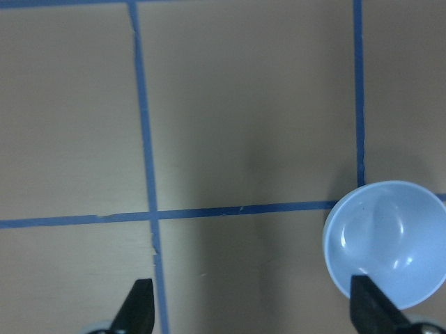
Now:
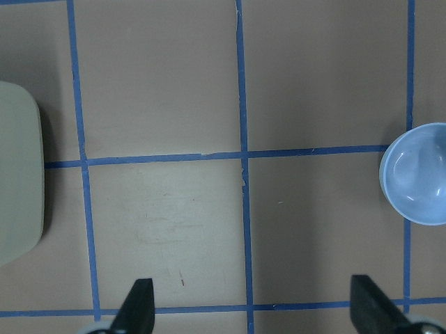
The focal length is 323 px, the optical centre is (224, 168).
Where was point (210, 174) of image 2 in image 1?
[110, 241]
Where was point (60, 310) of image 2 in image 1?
out of view
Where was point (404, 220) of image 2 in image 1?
hidden
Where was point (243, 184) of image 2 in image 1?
[154, 252]
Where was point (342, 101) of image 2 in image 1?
[276, 146]
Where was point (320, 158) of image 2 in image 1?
[251, 219]
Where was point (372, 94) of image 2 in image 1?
[314, 138]
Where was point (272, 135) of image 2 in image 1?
[189, 190]
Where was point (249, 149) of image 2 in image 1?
[159, 209]
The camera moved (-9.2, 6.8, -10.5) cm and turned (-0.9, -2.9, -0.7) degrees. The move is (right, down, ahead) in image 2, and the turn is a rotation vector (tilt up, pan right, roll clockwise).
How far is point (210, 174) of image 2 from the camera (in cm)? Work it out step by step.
In image 1: (110, 241)
Lens distortion: small
With the camera's turn undone = (110, 241) rotated by (0.9, 2.9, 0.7) degrees = (128, 233)
Shift in x = 128 − 210 = -82 px
Pixels from centre = 128 − 224 = -96 px
Depth = (focal length × move right − pixels from centre × move ahead) ÷ shift = (323 × (-9.2) − (-96) × (-10.5)) ÷ (-82) = (-2971.6 − 1008) ÷ (-82) = -3979.6 ÷ (-82) = 48.5 cm
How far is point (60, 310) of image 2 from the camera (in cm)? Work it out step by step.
In image 1: out of view, so can't triangulate
Depth ≈ 51.3 cm
